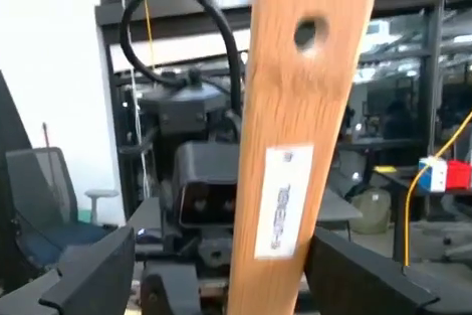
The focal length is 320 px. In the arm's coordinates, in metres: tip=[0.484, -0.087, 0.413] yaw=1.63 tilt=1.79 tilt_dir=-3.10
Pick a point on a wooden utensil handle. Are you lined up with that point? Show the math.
Wooden utensil handle: pixel (298, 73)
Spot straight below the gripper: (224, 305)
Offset right in the picture ≈ 0.018 m
Offset up in the picture ≈ -0.025 m (as if seen from straight overhead; perspective puts the point's pixel above the landing spot)
Picture right, in the arm's axes = (cos(yaw), sin(yaw)) = (cos(1.63), sin(1.63)) = (-0.059, 0.998)
Picture up, in the arm's axes = (-sin(yaw), cos(yaw)) = (-0.998, -0.059)
Move = offset right * picture right + offset up * picture up = 0.018 * (-0.059, 0.998) + (-0.025) * (-0.998, -0.059) = (0.024, 0.019) m
New position = tip + move = (0.484, -0.087) + (0.024, 0.019) = (0.508, -0.068) m
Length of the move = sqrt(0.024^2 + 0.019^2) = 0.031 m
Lined up (within 0.02 m)? 0.031 >= 0.02, so no
